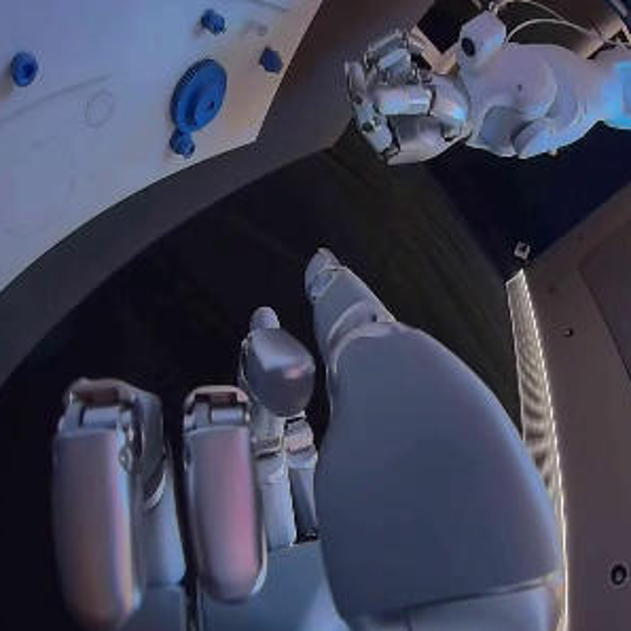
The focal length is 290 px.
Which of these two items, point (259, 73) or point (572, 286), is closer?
point (259, 73)

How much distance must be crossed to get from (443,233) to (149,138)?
6.495 ft

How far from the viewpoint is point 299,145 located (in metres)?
0.614

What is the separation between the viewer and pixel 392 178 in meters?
1.636

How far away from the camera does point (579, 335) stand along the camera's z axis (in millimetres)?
1562

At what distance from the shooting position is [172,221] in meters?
0.377

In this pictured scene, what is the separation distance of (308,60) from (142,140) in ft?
0.856

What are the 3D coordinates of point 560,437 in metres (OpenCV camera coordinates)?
(1.493, 0.542, 1.267)

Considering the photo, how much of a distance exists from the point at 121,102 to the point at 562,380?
7.577ft

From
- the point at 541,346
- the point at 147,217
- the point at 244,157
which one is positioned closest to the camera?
the point at 147,217

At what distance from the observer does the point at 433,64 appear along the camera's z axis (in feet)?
4.338

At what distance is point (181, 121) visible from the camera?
23.3 centimetres

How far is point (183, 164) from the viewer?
298mm

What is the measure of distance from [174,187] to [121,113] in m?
0.155

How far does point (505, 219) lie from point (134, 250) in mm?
3030

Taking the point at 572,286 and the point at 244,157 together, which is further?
the point at 572,286

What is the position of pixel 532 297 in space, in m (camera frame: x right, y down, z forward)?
(2.091, -0.216, 2.294)

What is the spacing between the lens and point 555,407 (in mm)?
1412

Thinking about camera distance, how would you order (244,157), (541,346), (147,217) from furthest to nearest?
(541,346)
(244,157)
(147,217)

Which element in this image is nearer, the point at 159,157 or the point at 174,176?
the point at 159,157

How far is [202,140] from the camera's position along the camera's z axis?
30.1cm

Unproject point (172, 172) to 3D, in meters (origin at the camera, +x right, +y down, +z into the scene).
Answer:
(-0.159, -0.131, 0.290)

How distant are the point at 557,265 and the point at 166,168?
10.552 ft
